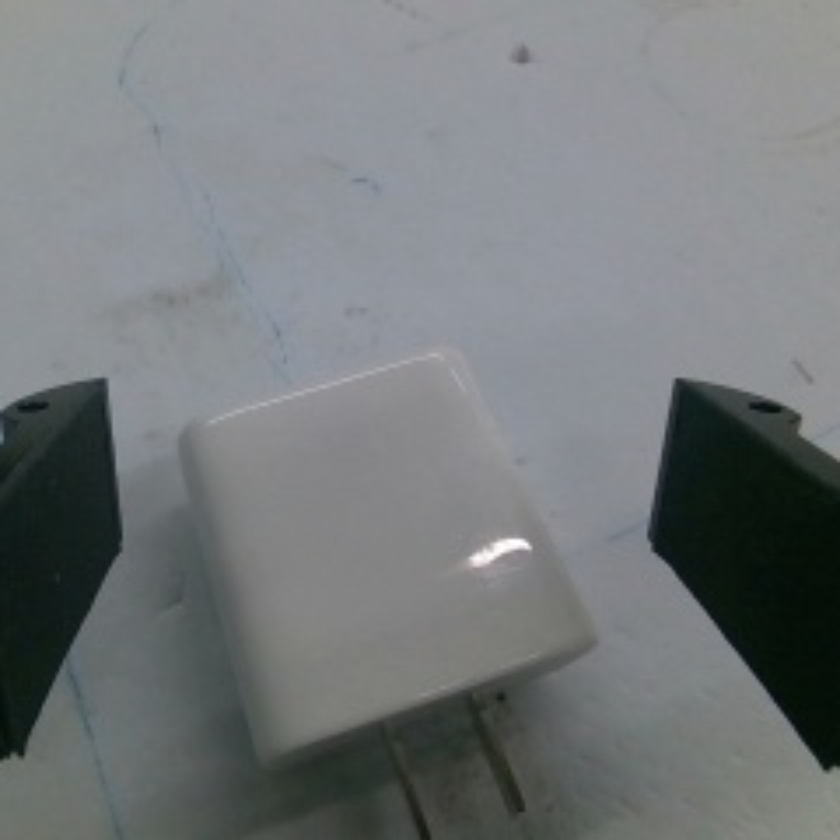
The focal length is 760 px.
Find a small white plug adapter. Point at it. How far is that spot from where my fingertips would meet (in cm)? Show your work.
Where the fingertips would meet: at (383, 470), depth ≈ 11.4 cm
Small white plug adapter: at (386, 558), depth ≈ 10.3 cm
Forward = object depth - fingertip depth = 10.3 - 11.4 = -1.1 cm
Right of the fingertips ≈ 0.0 cm
Down from the fingertips ≈ 1.1 cm
Total distance = √(forward² + right² + down²) = √((-1.1)² + 0.0² + 1.1²) = 1.6 cm
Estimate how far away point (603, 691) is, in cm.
11.8
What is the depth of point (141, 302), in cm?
15.4
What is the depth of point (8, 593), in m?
0.071
